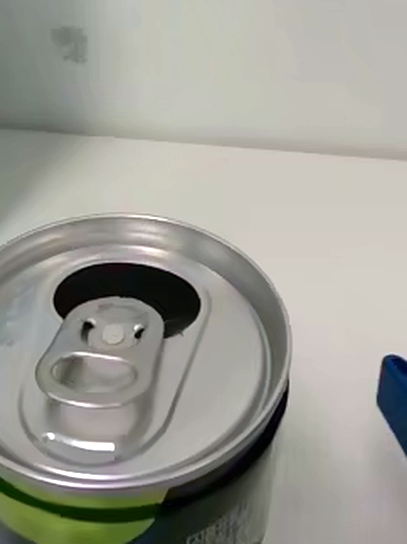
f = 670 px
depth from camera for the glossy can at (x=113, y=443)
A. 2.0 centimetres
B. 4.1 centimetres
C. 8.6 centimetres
C. 8.6 centimetres

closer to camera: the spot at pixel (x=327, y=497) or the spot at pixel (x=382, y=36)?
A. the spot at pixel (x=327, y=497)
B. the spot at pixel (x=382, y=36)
A. the spot at pixel (x=327, y=497)

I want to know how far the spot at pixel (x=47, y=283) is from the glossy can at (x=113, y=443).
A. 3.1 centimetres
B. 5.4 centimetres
A. 3.1 centimetres

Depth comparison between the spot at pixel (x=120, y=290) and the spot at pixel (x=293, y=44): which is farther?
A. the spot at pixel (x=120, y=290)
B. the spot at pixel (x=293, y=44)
B. the spot at pixel (x=293, y=44)

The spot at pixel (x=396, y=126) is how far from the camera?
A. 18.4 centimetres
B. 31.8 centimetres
B. 31.8 centimetres

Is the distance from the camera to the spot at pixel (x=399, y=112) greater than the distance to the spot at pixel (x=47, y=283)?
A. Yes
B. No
A. Yes

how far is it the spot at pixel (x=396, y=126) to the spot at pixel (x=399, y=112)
0.8 centimetres

